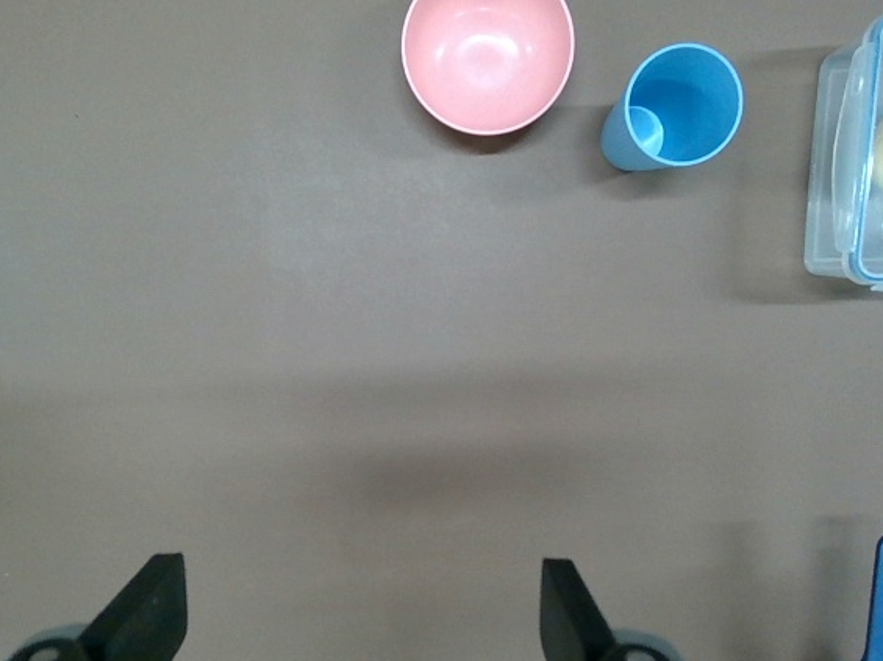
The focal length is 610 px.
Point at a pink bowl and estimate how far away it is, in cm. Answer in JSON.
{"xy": [486, 36], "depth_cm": 50.7}
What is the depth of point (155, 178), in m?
0.541
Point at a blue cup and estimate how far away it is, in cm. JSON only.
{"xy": [677, 114], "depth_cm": 49.4}
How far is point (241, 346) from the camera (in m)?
0.558
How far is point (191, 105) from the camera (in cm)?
53.3
